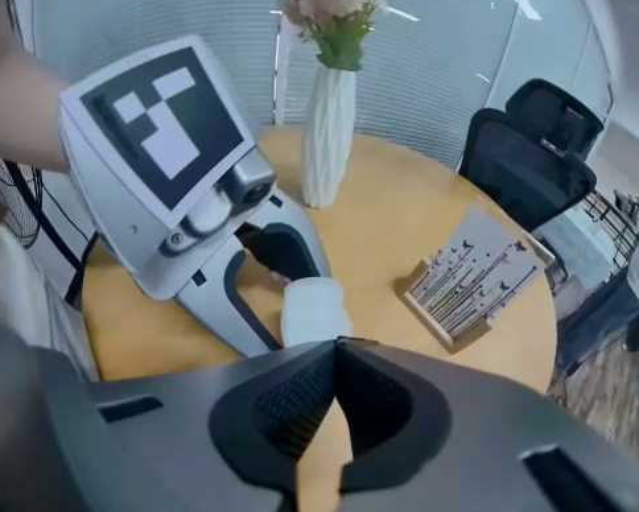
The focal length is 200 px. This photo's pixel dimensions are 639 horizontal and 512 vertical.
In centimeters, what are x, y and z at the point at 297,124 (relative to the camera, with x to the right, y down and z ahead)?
(-9.7, -53.9, 71.9)

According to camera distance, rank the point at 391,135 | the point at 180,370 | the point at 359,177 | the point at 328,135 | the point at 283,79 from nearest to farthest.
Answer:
1. the point at 180,370
2. the point at 328,135
3. the point at 359,177
4. the point at 283,79
5. the point at 391,135

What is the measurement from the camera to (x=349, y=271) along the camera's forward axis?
0.256 m

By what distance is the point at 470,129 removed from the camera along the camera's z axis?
0.491 meters

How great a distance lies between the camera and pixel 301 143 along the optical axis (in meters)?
0.261

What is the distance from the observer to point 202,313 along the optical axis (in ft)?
0.379

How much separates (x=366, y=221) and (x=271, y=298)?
206mm

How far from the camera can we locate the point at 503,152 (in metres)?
0.454

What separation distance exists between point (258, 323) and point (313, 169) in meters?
0.227

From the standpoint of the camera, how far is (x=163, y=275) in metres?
0.104

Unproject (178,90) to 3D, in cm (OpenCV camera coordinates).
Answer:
(-7.1, -7.9, 6.8)

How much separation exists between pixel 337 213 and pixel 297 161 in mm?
221

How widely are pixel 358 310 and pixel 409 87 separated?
0.983 m

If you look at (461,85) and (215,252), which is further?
(461,85)

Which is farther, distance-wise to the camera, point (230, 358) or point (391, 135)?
point (391, 135)

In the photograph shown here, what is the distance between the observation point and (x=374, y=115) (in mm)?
742

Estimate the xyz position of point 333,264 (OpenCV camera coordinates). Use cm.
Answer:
(1.8, 1.1, 26.0)

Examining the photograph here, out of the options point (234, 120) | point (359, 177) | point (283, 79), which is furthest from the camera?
point (283, 79)

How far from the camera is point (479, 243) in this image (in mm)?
156

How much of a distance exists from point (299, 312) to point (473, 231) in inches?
6.86

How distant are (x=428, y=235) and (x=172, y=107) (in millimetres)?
376

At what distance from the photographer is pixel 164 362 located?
0.510 feet

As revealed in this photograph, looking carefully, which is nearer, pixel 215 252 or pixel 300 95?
pixel 215 252
